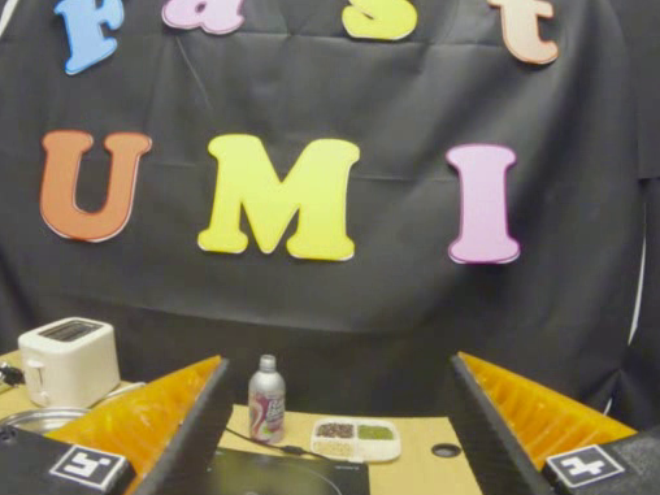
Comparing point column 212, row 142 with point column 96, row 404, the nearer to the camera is point column 96, row 404.
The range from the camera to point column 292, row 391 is 943 mm.
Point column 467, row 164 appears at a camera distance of 907 mm.
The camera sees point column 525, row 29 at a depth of 893 mm.
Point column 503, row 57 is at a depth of 901 mm.
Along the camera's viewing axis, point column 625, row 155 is 846 mm out.
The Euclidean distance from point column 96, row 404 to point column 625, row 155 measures 1395 mm.
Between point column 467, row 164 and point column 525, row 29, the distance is 495 mm.
